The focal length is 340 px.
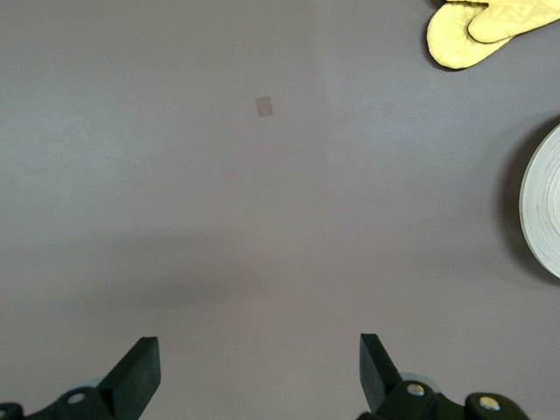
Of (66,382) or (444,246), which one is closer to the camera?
(444,246)

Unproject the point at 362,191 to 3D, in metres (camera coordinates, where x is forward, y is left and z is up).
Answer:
(0.555, -0.131, 0.037)

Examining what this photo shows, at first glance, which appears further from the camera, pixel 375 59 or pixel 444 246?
pixel 444 246

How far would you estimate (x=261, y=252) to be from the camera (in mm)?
569

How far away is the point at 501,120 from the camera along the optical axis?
21.21 inches

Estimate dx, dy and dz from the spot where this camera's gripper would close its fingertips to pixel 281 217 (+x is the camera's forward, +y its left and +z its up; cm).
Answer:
(39.7, -0.8, 5.6)

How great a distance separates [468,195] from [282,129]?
1.066ft

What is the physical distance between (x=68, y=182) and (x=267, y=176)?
0.33 meters

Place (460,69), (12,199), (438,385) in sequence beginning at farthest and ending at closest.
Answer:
(438,385), (12,199), (460,69)

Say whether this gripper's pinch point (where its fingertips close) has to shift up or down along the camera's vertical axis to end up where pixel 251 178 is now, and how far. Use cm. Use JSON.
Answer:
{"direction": "up", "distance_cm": 12.0}

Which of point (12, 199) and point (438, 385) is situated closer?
point (12, 199)

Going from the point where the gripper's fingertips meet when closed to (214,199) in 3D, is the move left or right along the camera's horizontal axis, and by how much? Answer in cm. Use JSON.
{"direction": "left", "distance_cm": 10.1}

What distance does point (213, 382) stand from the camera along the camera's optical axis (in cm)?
60.4

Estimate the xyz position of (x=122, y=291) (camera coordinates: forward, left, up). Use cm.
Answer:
(58.3, 27.6, -13.5)

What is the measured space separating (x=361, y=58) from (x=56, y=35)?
0.48 meters

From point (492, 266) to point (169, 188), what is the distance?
558mm

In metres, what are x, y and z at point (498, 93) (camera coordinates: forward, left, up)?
(0.533, -0.342, 0.192)

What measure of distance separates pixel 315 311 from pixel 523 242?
370mm

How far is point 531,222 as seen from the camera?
0.52 m

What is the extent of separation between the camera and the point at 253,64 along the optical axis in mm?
531

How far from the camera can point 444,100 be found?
53.5 cm

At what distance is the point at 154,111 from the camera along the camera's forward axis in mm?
542

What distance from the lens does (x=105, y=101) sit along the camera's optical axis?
541 mm

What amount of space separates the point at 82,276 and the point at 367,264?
1.604 ft

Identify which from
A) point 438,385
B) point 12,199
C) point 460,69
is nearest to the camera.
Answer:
point 460,69

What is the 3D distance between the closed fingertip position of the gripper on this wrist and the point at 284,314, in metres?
0.43

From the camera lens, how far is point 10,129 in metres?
0.55
